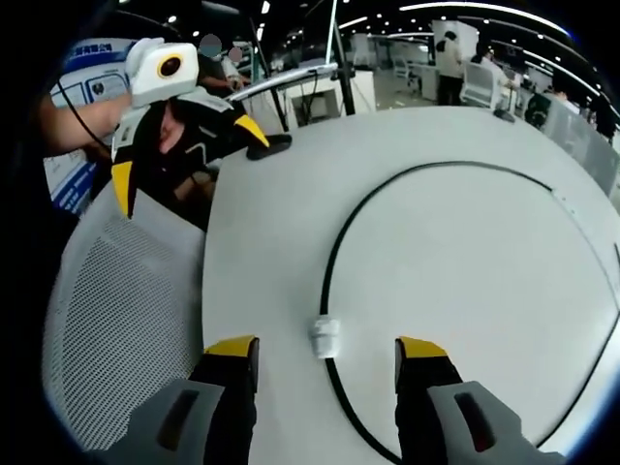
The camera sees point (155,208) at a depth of 21.2 centimetres.
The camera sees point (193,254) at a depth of 24.5 centimetres.
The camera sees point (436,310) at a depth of 14.4 centimetres.
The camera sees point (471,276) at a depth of 15.3 centimetres.
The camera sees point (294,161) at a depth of 34.1 centimetres.
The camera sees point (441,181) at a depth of 24.2 centimetres.
